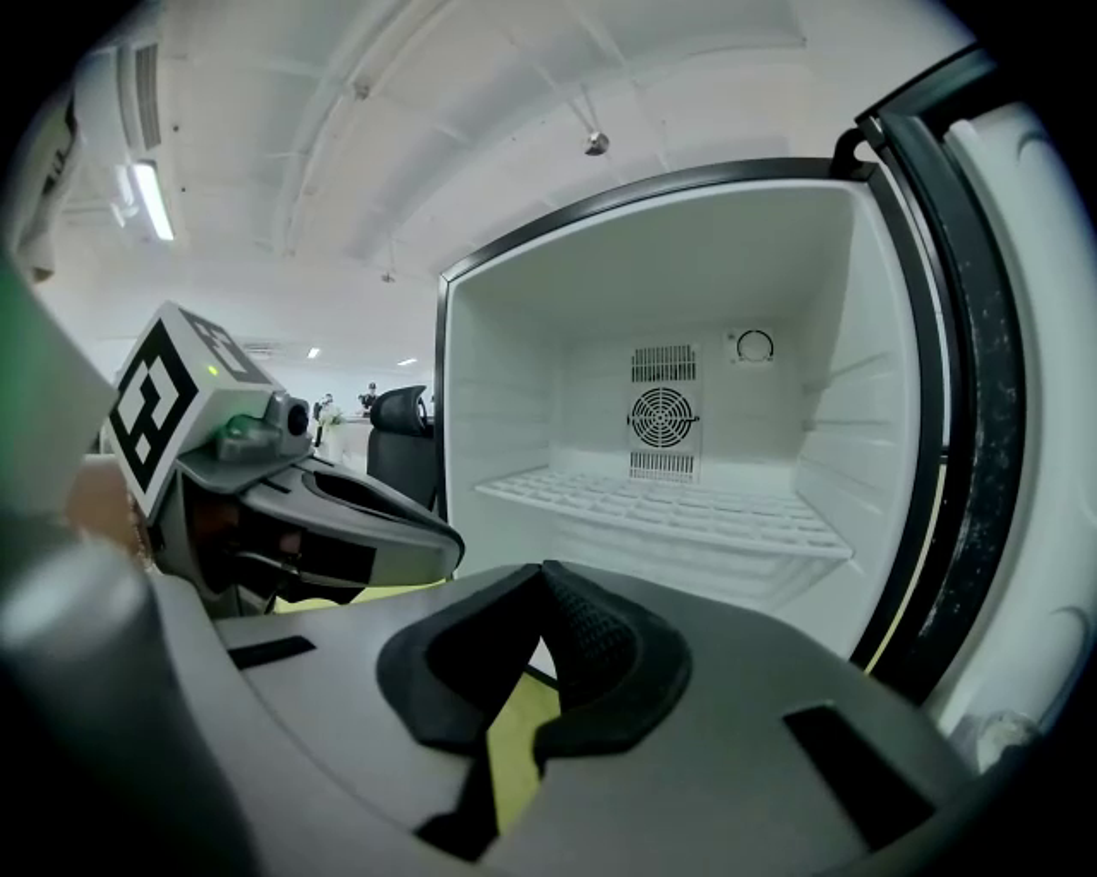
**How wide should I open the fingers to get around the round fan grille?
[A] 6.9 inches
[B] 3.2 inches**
[B]

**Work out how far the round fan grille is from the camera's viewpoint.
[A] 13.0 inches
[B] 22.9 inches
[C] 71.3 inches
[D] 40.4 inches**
[A]

